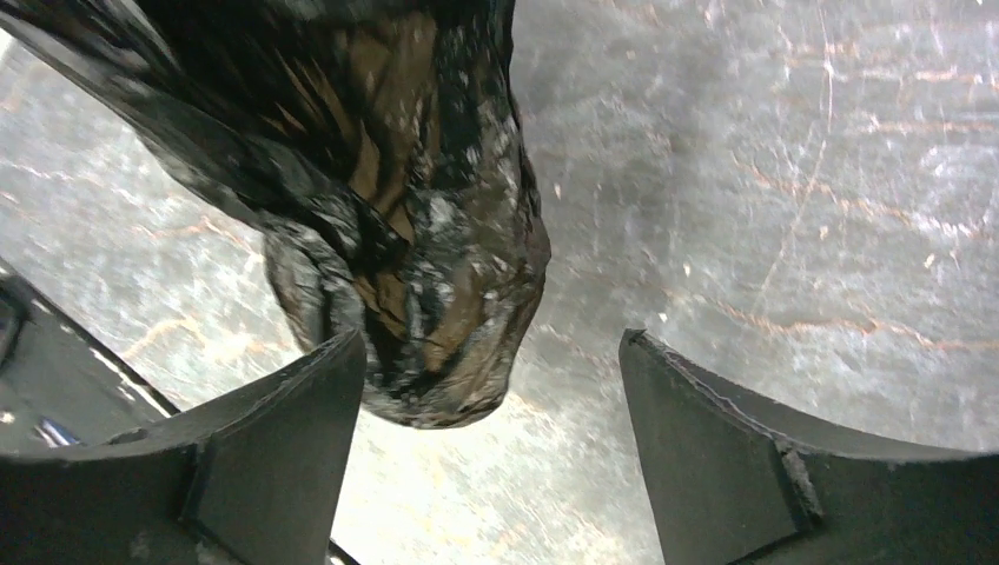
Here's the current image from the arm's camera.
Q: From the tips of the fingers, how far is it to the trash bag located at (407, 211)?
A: 4.5 cm.
